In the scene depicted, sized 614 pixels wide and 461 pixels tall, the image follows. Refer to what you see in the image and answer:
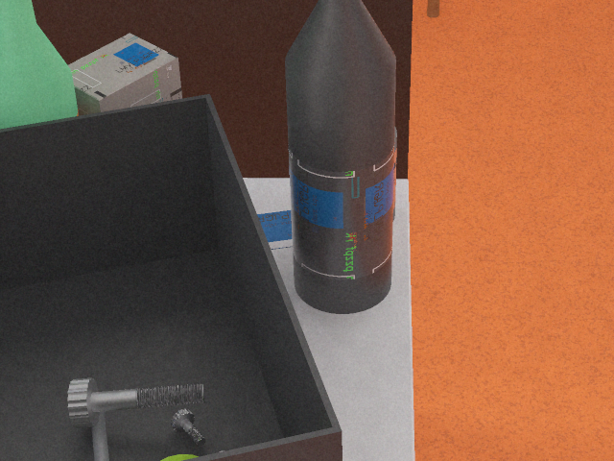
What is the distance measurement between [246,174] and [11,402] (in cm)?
72.2

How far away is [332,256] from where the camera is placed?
1.111 metres

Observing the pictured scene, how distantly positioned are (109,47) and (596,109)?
1670mm

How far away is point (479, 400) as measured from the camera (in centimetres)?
205.3

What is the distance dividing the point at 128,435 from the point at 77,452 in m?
0.042

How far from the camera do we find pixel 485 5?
3.011 metres

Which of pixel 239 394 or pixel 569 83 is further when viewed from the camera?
pixel 569 83

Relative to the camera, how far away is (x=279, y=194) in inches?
50.69

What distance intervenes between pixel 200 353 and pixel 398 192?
28.6cm

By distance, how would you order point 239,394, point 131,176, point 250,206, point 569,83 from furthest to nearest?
1. point 569,83
2. point 131,176
3. point 239,394
4. point 250,206

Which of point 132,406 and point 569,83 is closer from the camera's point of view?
point 132,406

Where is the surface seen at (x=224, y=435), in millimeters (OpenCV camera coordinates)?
(-66, 162, 1041)

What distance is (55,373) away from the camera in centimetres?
110.0

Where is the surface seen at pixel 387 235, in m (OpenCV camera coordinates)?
(0.069, 0.005, 1.124)

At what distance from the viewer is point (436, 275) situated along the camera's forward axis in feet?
7.504

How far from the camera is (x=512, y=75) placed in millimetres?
2778

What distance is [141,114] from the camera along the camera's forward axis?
3.638ft

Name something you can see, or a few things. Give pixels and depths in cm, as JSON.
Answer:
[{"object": "bolt", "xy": [186, 424], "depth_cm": 103.3}]
